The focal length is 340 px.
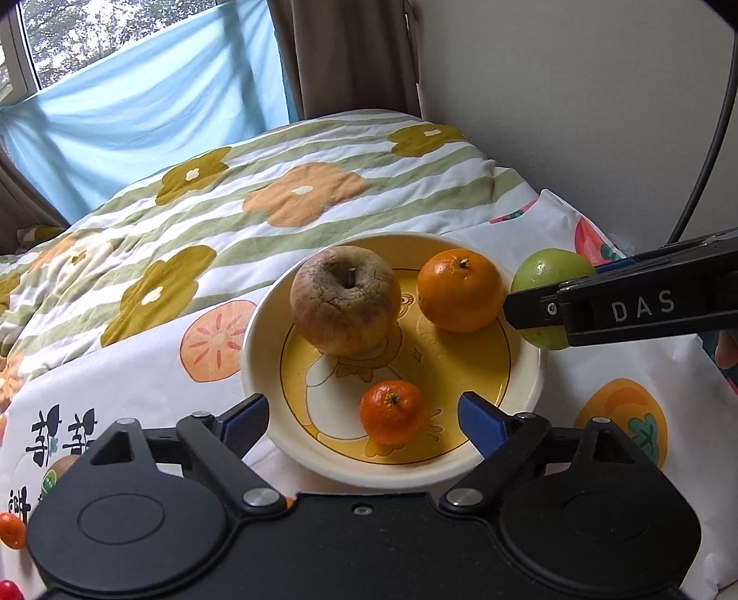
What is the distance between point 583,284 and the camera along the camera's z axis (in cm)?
9.4

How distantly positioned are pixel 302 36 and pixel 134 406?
4.208 ft

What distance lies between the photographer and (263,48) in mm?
1027

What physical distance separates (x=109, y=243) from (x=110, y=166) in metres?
0.648

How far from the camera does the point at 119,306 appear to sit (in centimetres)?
61.2

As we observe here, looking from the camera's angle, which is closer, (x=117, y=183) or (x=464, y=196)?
(x=464, y=196)

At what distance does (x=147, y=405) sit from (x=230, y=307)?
115mm

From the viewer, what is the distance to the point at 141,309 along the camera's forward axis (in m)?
0.571

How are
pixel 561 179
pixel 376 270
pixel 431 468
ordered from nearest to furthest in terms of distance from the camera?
pixel 431 468 → pixel 376 270 → pixel 561 179

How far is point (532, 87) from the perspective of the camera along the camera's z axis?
666 mm

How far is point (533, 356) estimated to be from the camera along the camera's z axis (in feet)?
0.629

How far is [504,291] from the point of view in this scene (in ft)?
0.731

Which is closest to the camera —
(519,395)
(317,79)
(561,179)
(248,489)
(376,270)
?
(248,489)

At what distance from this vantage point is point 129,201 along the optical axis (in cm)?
90.7

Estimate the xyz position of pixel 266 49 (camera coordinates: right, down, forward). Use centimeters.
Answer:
(-38.9, -109.8, 103.2)

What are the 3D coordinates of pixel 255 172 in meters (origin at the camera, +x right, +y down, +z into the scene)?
(-0.294, -0.405, 0.853)

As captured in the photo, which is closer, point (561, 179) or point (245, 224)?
point (245, 224)

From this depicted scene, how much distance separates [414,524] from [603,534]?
37 millimetres

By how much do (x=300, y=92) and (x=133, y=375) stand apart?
1.297 metres

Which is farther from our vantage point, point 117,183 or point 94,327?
point 117,183

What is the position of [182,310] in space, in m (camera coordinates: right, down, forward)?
(-0.307, -0.017, 0.530)

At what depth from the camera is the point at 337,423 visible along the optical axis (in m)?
0.208

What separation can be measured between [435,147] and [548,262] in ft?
2.529
